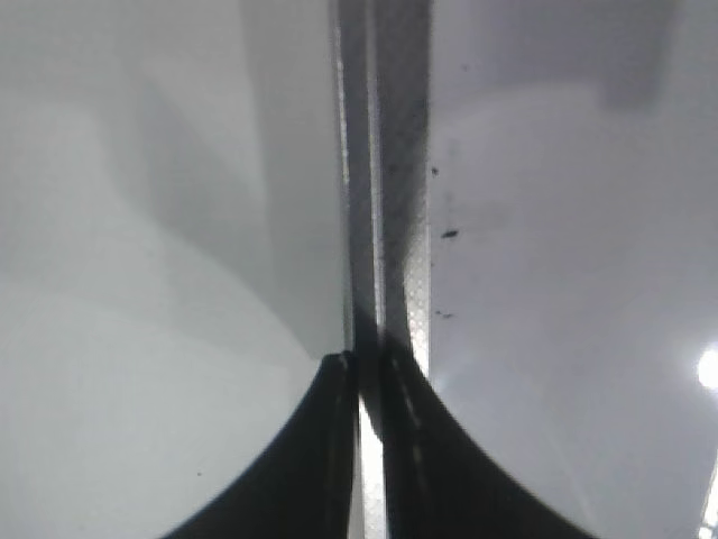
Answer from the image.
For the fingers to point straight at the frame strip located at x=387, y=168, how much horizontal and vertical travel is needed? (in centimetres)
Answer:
right by 0.3 centimeters, up by 5.2 centimeters
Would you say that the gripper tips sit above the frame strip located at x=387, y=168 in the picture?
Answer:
no
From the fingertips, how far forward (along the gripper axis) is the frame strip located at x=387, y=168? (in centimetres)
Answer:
about 0.8 centimeters
